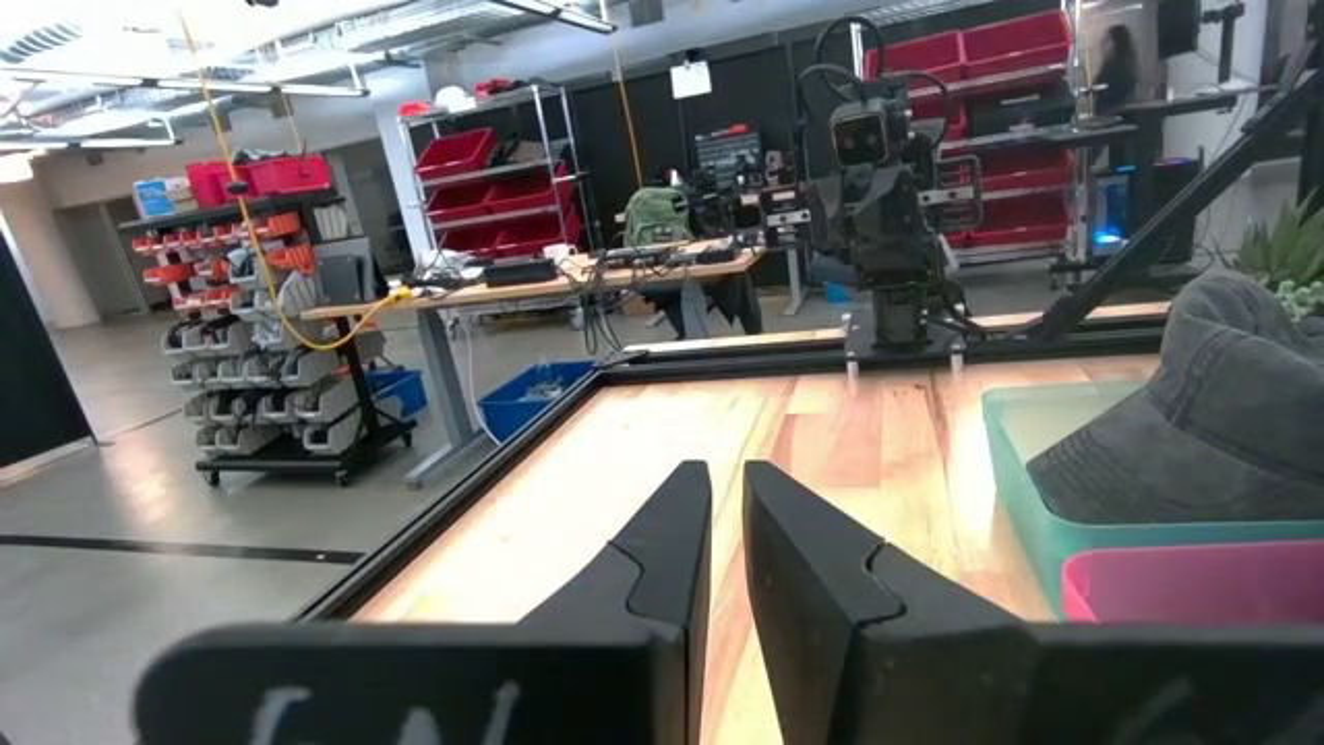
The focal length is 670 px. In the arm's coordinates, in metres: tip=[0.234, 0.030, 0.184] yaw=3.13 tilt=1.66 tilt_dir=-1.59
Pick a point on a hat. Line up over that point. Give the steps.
Hat: at (1202, 454)
Spot straight below the gripper: below the image
Gap right in the image ≈ 0.248 m
Gap up in the image ≈ 0.216 m
Image right, in the arm's axes = (cos(yaw), sin(yaw)) = (cos(3.13), sin(3.13)) = (-1.000, 0.012)
Image up, in the arm's axes = (-sin(yaw), cos(yaw)) = (-0.012, -1.000)
Move = gap right * image right + gap up * image up = 0.248 * (-1.000, 0.012) + 0.216 * (-0.012, -1.000) = (-0.251, -0.213) m
Goal = tip + move = (0.234, 0.030) + (-0.251, -0.213) = (-0.017, -0.183) m
Length of the move = sqrt((-0.251)^2 + (-0.213)^2) = 0.329 m
Lined up already (within 0.02 m)? 0.329 >= 0.02, so no
